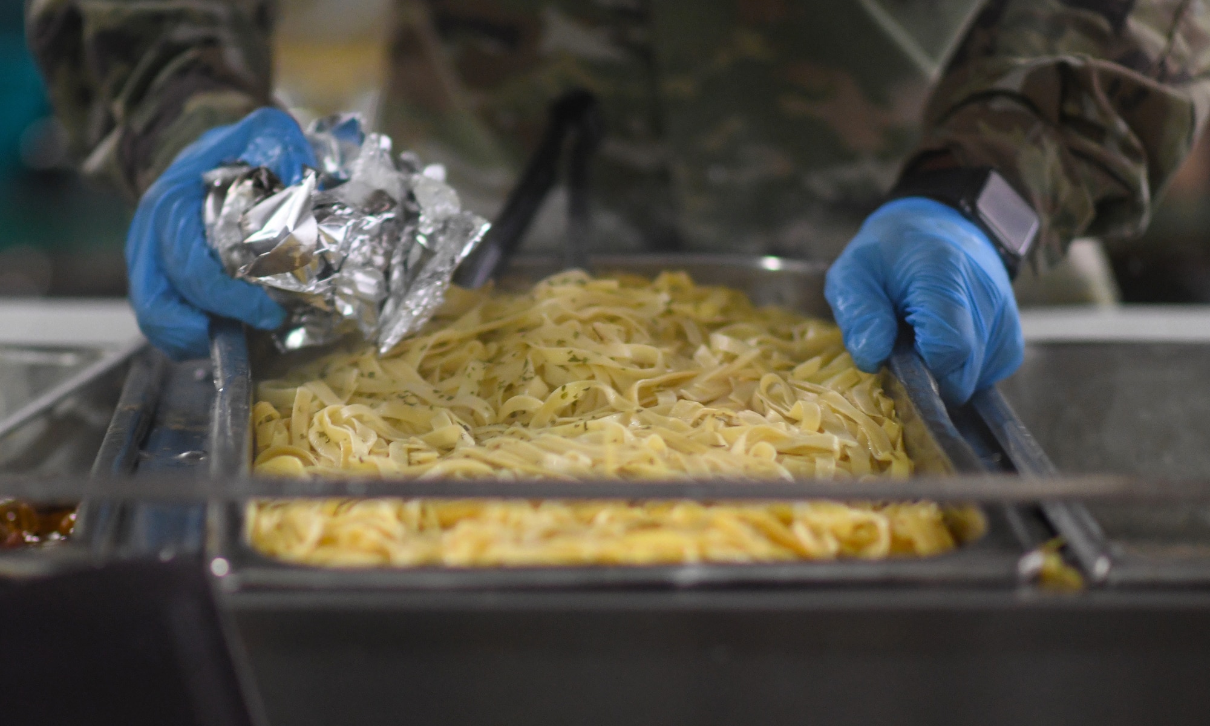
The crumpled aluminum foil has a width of 12.9 cm.
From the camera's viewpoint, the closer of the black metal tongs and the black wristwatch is the black wristwatch.
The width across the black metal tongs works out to 4.6 cm.
